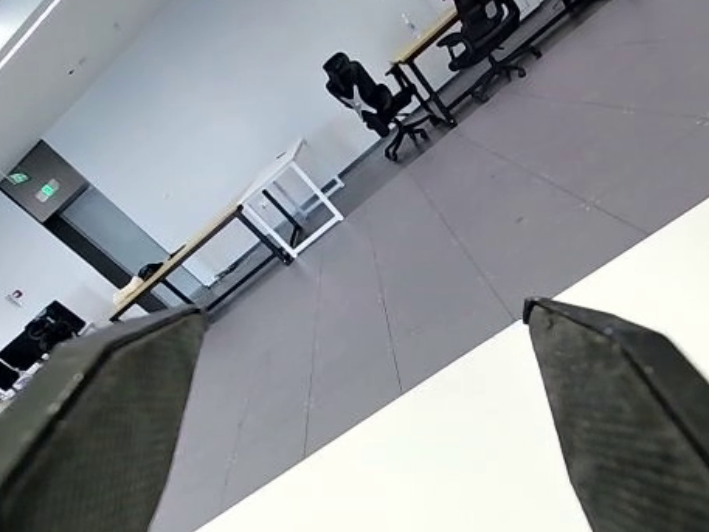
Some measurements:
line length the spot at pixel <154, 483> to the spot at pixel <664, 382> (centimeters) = 7.6
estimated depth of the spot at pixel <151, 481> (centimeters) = 7.5
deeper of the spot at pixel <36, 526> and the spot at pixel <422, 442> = spot at pixel <422, 442>
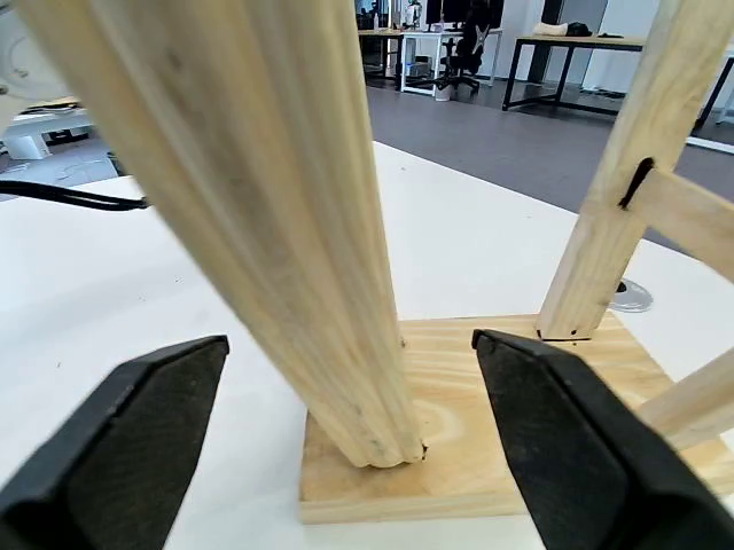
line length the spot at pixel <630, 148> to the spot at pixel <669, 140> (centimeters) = 1.4
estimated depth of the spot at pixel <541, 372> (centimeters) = 6.9
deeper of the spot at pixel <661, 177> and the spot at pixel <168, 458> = spot at pixel <661, 177>
